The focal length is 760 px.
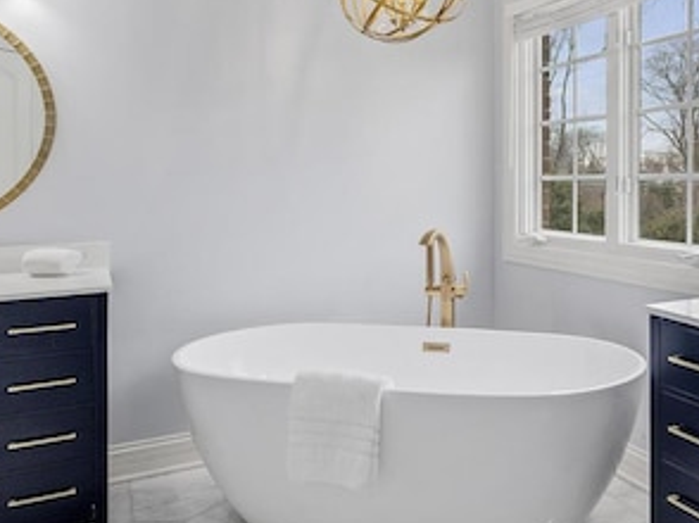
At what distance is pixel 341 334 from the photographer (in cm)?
330

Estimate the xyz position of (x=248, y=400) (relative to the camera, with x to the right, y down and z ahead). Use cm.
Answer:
(-29, 42, 255)

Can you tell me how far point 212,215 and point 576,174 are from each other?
159 cm

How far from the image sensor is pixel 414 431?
2.30m

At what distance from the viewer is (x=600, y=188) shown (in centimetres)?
315

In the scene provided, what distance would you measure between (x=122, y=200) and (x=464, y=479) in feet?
5.87

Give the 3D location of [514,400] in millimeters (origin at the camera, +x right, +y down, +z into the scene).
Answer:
(481, 396, 2179)

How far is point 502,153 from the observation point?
3.69 meters

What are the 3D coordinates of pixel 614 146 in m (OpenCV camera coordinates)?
(1.10, -0.47, 2.98)

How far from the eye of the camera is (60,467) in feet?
9.09

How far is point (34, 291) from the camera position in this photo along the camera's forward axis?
267 centimetres

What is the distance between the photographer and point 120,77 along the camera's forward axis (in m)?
3.18

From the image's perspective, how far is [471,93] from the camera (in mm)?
3709

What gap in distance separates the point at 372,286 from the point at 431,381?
0.71 meters

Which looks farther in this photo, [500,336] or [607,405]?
[500,336]

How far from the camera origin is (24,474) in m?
2.73

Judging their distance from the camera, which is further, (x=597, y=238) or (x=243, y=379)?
(x=597, y=238)

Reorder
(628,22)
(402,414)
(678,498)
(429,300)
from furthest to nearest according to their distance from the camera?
(429,300), (628,22), (402,414), (678,498)

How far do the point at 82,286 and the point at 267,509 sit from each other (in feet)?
3.12

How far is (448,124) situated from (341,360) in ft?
4.15

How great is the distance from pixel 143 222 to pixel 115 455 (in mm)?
929

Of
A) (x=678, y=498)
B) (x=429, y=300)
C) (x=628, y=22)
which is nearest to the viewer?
(x=678, y=498)

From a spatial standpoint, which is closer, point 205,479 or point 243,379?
point 243,379
